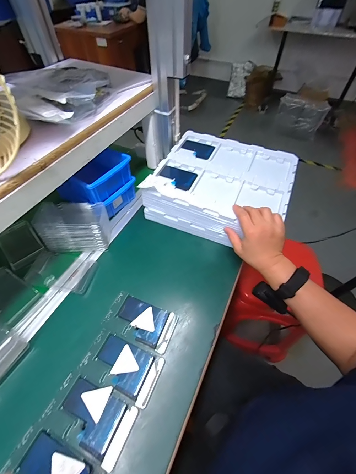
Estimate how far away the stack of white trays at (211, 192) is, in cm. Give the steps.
Edges: (138, 185), (284, 218)
Physical size ≈ 39.0 cm
Size in pixels = √((284 − 138)² + (218 − 185)²) = 150 px
Focal length ≈ 220 px
Depth = focal length × physical size / size in pixels = 220 × 39.0 / 150 = 57.2 cm
